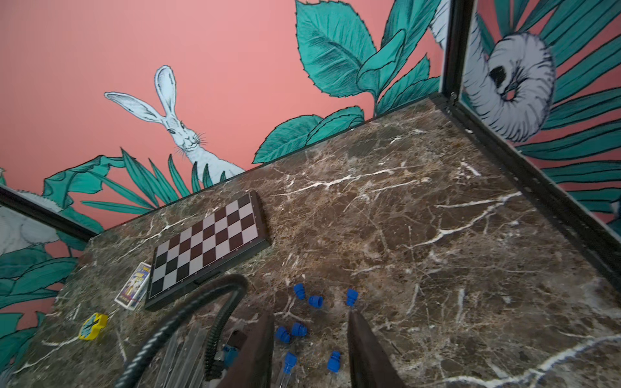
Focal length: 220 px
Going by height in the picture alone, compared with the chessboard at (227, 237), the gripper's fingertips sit lower.
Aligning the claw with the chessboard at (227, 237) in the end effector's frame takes 17.3 cm left and 18.7 cm down.
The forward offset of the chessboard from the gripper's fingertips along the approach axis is 31.6 cm.
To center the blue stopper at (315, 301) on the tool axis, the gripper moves 1.1 cm right and 19.3 cm down.
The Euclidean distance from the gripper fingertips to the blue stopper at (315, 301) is 26.0 cm.
